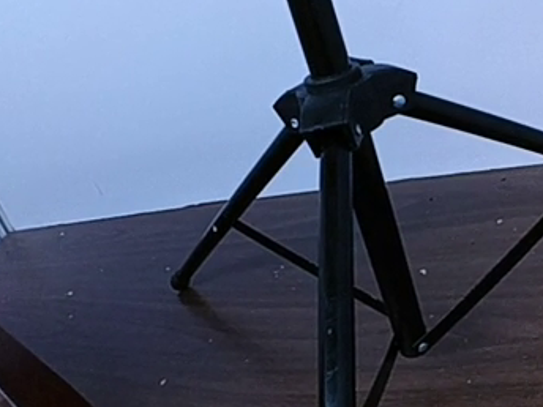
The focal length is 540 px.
The z-distance from the camera to the surface at <79, 89> is 70 cm.
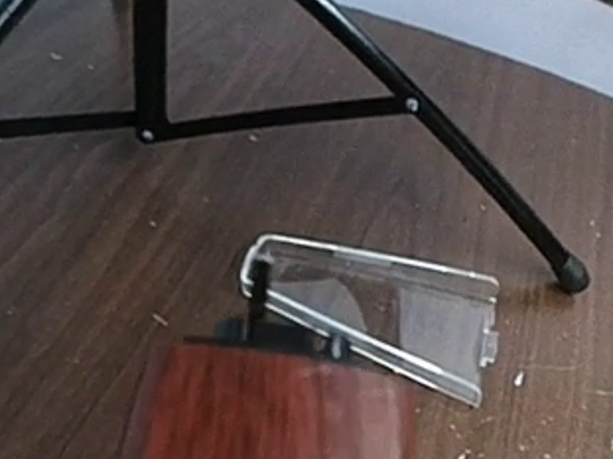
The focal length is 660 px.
The z-distance from the camera to the surface at <298, 426> is 8 cm.
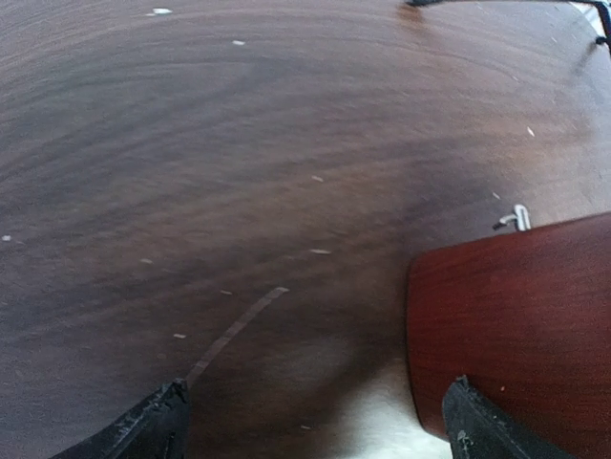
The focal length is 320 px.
The z-distance from the camera to the surface at <417, 371> is 12 cm.
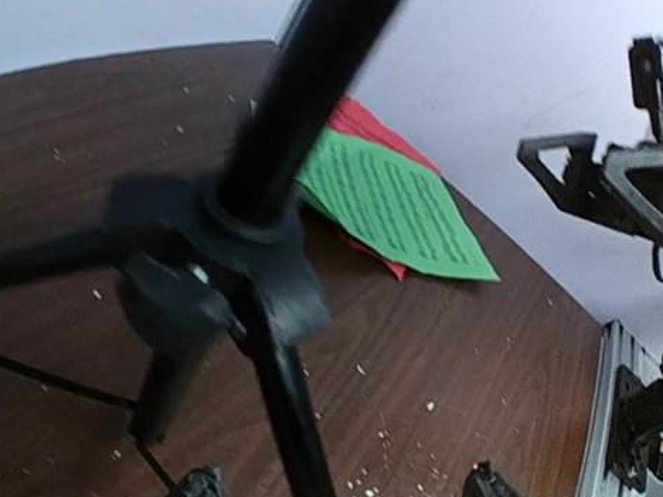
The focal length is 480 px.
The z-distance from the camera to the surface at <544, 375> is 47 cm.
